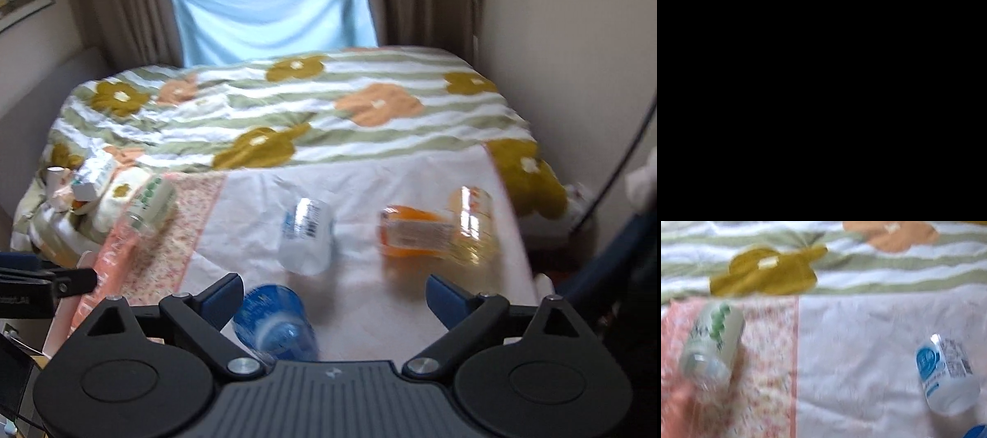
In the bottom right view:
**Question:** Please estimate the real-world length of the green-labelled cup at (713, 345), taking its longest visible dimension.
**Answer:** 10.3 cm

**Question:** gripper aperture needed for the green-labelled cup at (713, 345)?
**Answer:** 5.7 cm

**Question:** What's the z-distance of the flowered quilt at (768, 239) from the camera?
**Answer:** 91.6 cm

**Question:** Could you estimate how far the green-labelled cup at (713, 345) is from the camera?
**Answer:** 35.9 cm

